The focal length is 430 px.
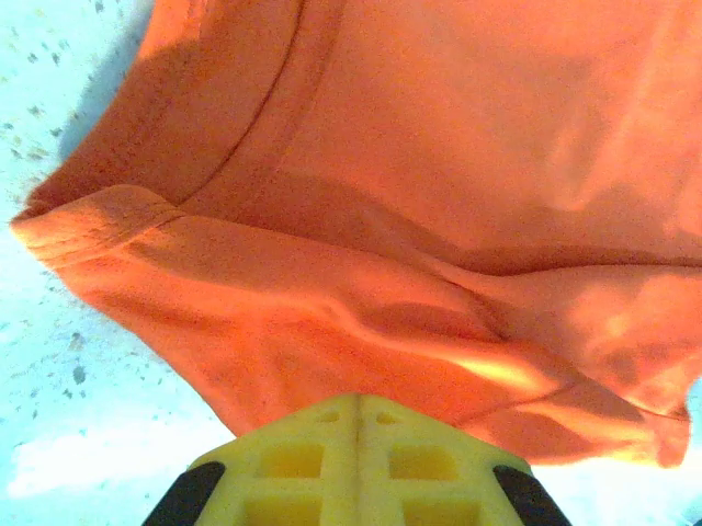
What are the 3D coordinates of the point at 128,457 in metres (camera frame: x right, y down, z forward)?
(-0.076, 0.067, 0.144)

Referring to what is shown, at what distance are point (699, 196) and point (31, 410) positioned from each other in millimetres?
413

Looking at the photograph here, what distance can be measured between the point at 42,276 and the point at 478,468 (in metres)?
0.126

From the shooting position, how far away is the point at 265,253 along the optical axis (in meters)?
0.135

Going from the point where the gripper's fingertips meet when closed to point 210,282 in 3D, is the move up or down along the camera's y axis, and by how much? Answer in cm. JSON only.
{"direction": "up", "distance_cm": 2.8}

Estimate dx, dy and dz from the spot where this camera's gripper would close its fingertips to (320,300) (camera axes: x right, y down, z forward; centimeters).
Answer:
(-1.2, -2.1, 5.3)

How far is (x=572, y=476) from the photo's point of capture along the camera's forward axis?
320 millimetres

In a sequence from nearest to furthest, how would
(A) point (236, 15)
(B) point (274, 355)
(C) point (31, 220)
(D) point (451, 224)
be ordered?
(C) point (31, 220), (A) point (236, 15), (B) point (274, 355), (D) point (451, 224)

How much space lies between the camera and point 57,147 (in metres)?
0.117

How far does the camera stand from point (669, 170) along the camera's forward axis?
0.966 ft

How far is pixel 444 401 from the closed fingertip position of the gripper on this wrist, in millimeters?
92

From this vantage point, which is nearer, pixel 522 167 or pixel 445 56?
pixel 445 56

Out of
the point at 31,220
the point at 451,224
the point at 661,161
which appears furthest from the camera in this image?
the point at 661,161

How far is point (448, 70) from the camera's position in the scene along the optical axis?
0.182 metres

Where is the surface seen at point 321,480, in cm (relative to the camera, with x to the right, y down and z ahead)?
(-0.4, 3.1, 6.0)

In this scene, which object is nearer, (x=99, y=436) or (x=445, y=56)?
(x=99, y=436)

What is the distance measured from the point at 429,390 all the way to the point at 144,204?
125 millimetres

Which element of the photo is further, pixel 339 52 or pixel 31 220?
pixel 339 52

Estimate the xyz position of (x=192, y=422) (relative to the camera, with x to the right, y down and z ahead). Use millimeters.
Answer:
(-58, 58, 154)

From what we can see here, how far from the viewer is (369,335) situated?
15.8 centimetres

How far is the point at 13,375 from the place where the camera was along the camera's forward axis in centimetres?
12.3

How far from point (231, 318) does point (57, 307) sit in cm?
5.0

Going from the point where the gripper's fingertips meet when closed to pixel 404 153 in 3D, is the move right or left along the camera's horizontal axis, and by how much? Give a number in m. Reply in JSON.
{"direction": "right", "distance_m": 0.021}

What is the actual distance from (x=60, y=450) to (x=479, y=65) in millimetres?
218

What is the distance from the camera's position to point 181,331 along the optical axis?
0.137 m

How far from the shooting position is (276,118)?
147 mm

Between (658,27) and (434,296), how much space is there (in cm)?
22.9
